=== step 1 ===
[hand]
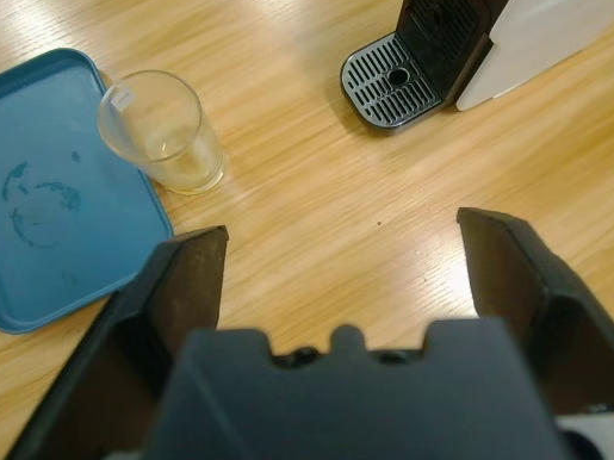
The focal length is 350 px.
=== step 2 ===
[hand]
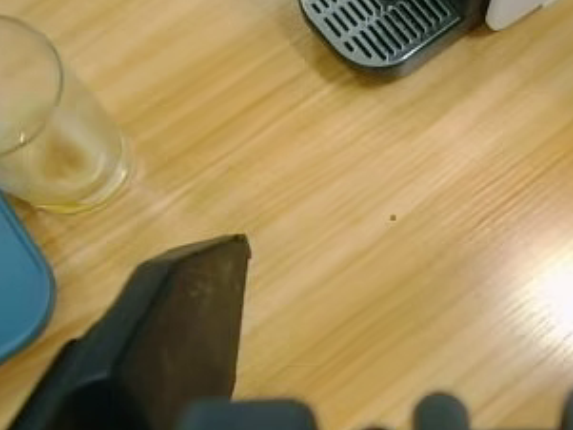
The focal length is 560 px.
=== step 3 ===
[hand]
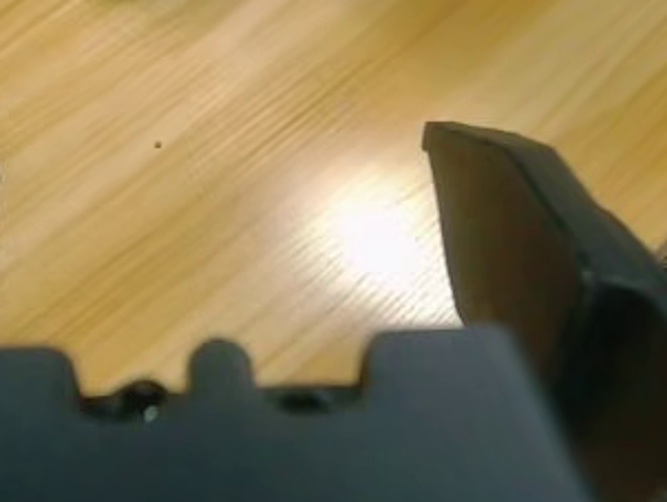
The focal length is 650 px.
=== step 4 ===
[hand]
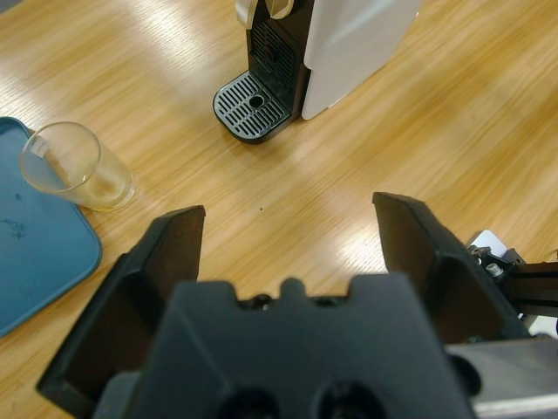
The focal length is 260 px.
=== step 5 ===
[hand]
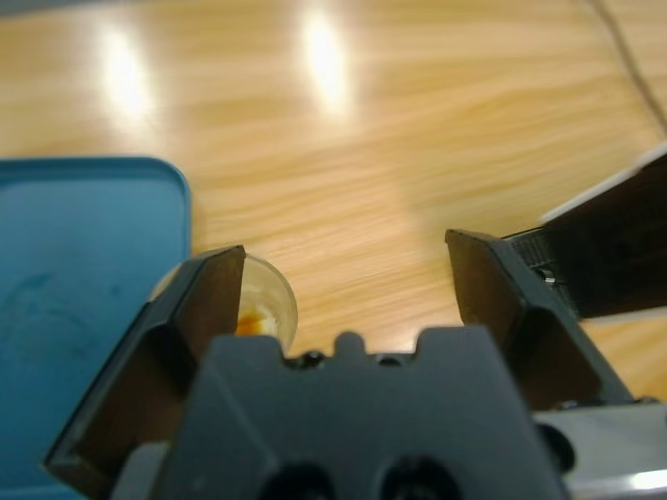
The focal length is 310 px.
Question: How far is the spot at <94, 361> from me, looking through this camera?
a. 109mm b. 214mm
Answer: b. 214mm

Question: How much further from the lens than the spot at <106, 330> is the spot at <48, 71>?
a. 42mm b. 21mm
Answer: a. 42mm

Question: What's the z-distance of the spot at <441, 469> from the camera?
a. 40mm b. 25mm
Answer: a. 40mm

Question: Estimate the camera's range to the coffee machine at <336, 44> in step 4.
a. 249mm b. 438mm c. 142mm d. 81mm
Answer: a. 249mm

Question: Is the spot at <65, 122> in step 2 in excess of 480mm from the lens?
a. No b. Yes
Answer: a. No

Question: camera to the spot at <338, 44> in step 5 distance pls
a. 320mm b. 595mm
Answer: a. 320mm

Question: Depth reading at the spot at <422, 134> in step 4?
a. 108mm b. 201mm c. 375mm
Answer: c. 375mm

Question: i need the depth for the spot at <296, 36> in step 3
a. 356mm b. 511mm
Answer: a. 356mm

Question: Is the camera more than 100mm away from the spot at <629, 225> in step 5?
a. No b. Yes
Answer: b. Yes

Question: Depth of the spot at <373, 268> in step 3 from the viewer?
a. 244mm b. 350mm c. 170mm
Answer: b. 350mm

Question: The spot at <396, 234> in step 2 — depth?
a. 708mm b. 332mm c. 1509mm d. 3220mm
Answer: b. 332mm

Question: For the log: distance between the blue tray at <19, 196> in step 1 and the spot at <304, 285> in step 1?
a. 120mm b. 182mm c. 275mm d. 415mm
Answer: c. 275mm

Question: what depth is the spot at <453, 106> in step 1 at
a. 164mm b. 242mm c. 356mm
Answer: c. 356mm

